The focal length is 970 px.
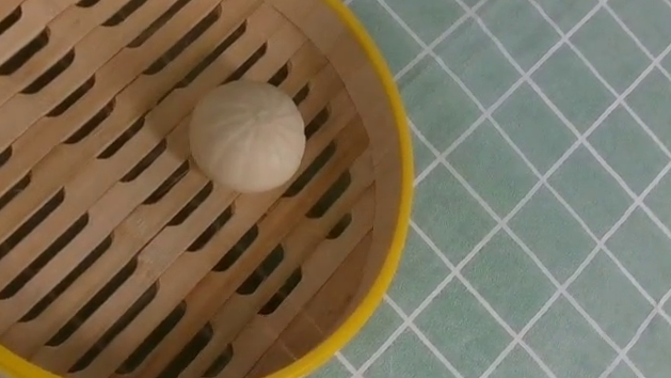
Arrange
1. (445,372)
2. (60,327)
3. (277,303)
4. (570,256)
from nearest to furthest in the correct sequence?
1. (60,327)
2. (277,303)
3. (445,372)
4. (570,256)

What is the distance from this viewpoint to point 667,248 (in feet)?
1.809

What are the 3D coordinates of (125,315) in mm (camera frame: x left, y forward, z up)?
(90, 410, -54)

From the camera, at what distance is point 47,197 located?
1.352 ft

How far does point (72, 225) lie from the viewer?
41.1cm

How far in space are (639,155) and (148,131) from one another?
11.45 inches

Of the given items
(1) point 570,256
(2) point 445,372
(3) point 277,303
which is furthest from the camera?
(1) point 570,256

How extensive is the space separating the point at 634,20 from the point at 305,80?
242mm

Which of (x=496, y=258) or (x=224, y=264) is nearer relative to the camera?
(x=224, y=264)

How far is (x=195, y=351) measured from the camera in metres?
0.414

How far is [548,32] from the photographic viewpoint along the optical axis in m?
0.574

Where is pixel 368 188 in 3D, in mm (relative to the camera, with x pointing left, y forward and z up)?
(-15, 443, 0)

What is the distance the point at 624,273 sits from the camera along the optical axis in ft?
1.758

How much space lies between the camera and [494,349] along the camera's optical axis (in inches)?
19.40

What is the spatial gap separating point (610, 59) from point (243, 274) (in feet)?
0.921

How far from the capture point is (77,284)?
15.81 inches

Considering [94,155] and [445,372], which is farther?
[445,372]

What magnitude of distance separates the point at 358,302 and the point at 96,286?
0.362 feet

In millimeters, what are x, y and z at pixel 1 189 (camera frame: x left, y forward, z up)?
(140, 406, 0)

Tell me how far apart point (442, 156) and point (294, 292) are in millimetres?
133

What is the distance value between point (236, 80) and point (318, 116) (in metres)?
0.043

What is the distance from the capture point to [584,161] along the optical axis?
0.552 meters

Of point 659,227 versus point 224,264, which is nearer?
point 224,264
